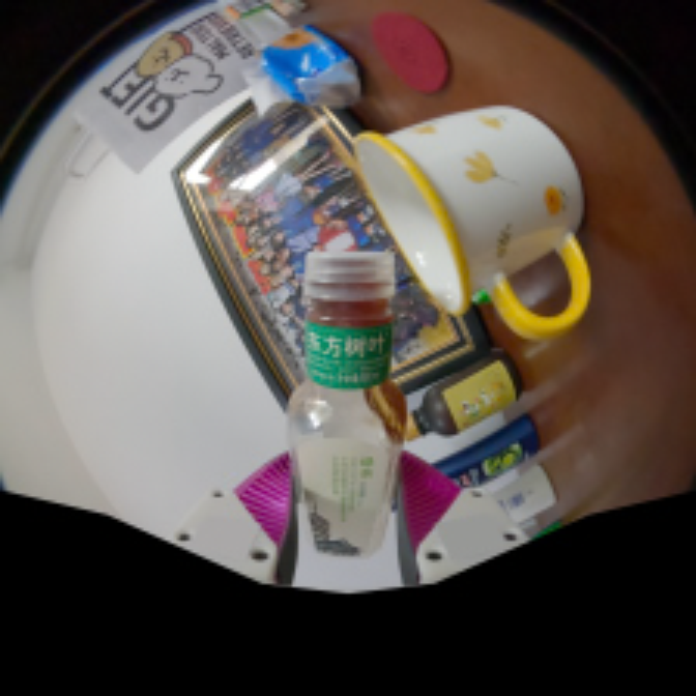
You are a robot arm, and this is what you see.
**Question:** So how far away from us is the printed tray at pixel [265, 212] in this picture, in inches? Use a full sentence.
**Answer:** From the viewpoint of this photo, the printed tray at pixel [265, 212] is 14.9 inches away.

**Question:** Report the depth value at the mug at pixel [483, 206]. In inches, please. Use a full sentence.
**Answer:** The mug at pixel [483, 206] has a depth from the camera of 2.8 inches.

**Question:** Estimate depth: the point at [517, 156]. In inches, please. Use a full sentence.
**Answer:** The distance from the camera to the point at [517, 156] is 2.5 inches.

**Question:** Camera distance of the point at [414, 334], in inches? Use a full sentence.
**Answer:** The distance between the lens and the point at [414, 334] is 14.8 inches.

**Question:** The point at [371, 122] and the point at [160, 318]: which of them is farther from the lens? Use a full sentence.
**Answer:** Between the point at [371, 122] and the point at [160, 318], the greater distance from the camera belongs to the point at [160, 318].

